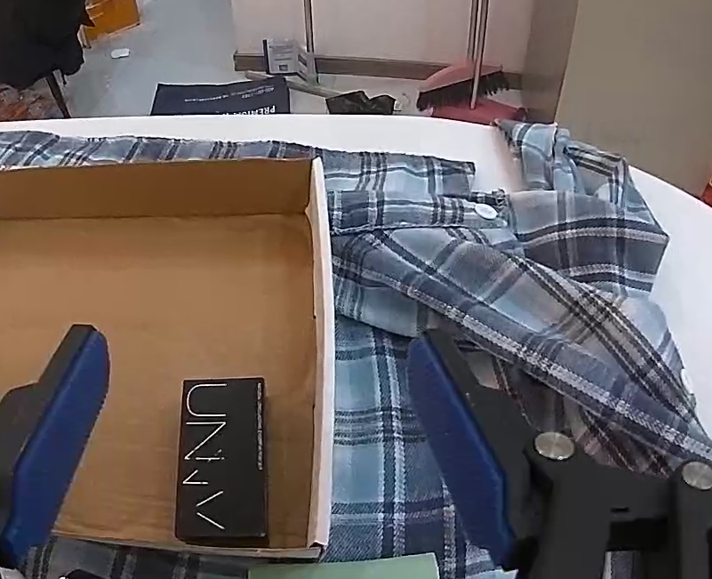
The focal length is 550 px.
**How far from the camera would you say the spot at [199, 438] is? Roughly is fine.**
20 cm

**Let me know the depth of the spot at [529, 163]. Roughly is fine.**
32 cm

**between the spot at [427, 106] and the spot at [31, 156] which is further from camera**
The spot at [427, 106]

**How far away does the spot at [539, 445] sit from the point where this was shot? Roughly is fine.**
9 cm

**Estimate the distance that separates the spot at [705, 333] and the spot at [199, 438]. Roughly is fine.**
26 cm

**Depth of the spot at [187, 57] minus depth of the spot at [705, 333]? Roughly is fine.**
150 cm

